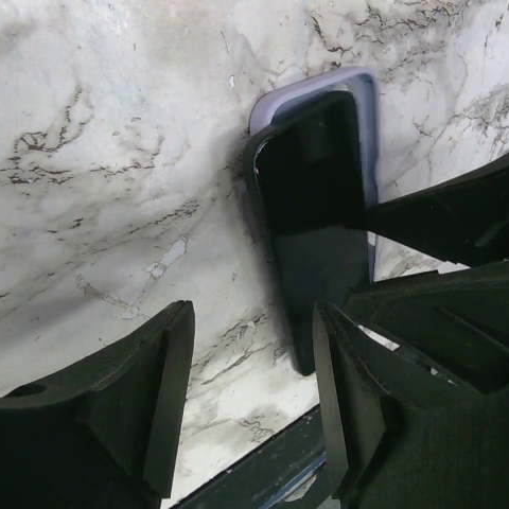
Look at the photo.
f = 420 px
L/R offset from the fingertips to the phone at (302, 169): 2.0 cm to the right
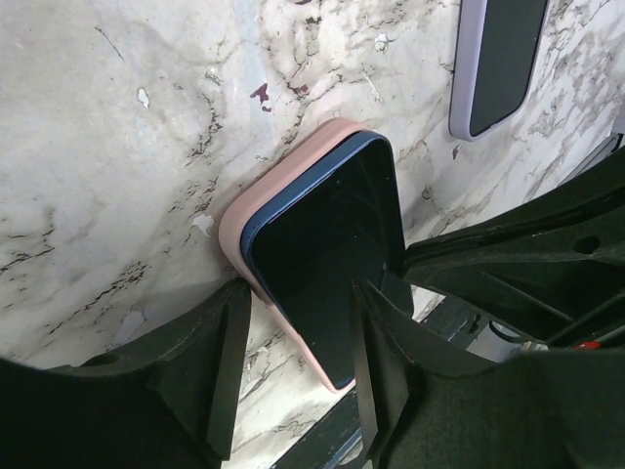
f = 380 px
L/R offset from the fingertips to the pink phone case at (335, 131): 1.4 cm to the right
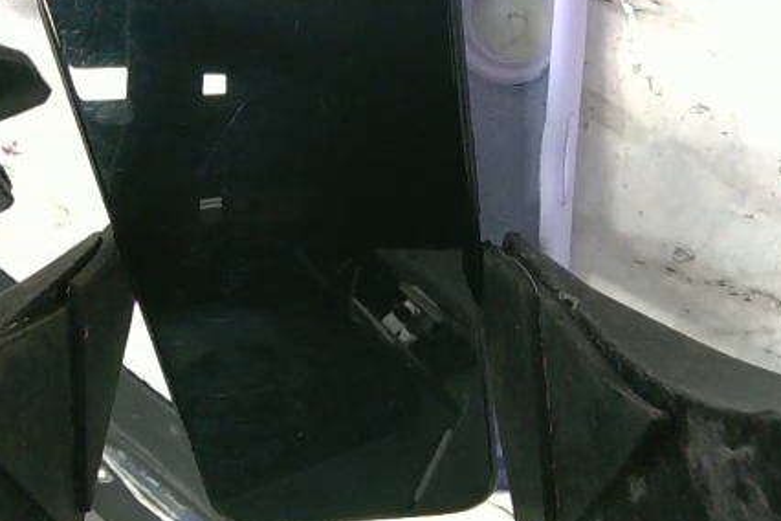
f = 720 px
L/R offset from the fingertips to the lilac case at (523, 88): 4.2 cm to the right
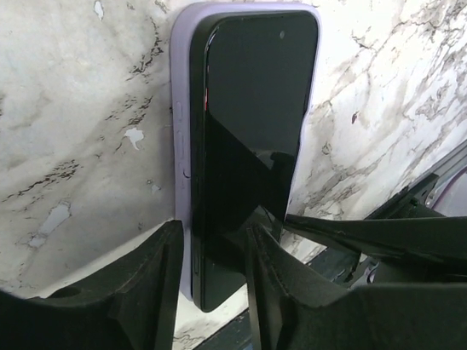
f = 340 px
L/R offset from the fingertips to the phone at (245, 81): 1.4 cm to the right
